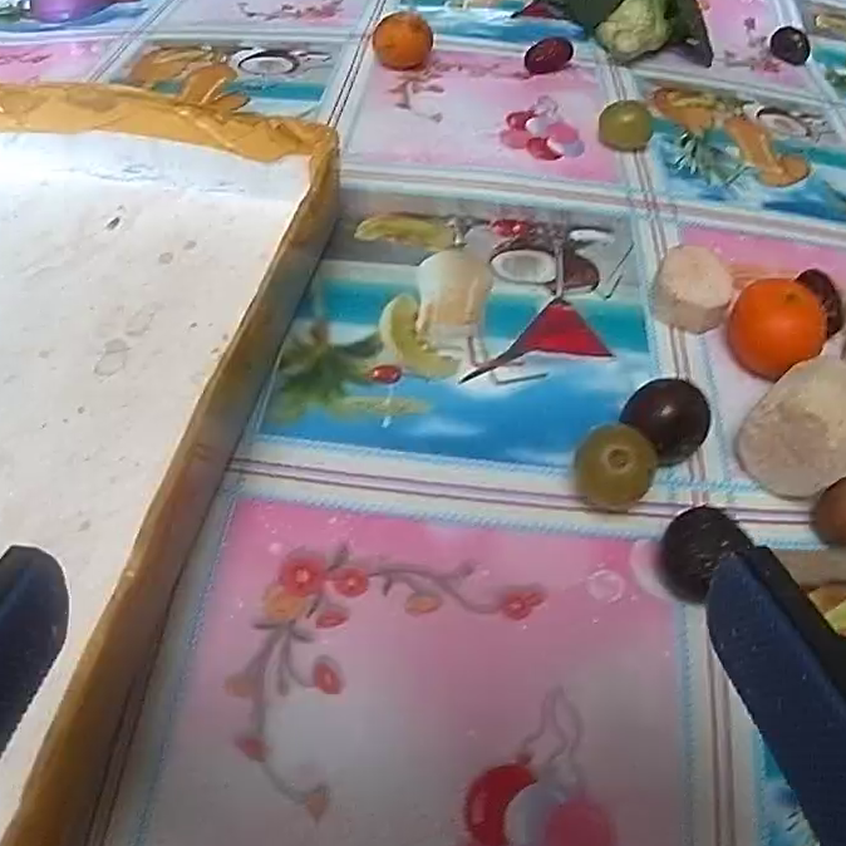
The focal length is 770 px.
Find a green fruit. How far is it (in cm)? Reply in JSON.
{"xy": [610, 463], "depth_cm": 19.5}
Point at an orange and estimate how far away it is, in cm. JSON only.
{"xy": [777, 316], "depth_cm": 23.2}
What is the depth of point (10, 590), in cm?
9.3
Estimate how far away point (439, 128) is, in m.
0.352
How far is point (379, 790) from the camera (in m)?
0.153
